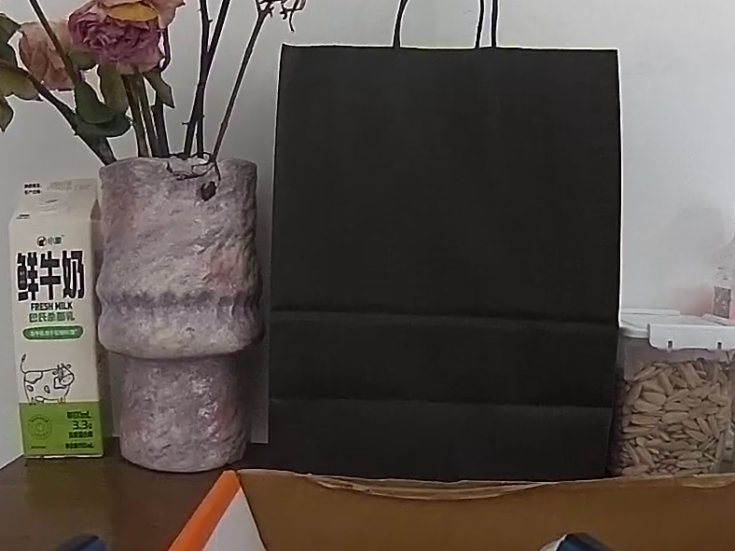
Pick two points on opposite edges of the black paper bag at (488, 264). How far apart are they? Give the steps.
Physical size ≈ 25.4 cm
Edge pixels: (272, 259), (619, 267)
Apparent size = √((619 − 272)² + (267 − 259)²) = 347 px
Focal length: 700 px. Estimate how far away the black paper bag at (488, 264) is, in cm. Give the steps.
Depth = focal length × physical size / apparent size = 700 × 25.4 / 347 = 51.2 cm
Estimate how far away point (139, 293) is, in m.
0.50
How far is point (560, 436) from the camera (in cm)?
49.7
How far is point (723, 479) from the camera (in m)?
0.32
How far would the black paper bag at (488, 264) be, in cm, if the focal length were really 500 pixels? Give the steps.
Depth = focal length × physical size / apparent size = 500 × 25.4 / 347 = 36.6 cm
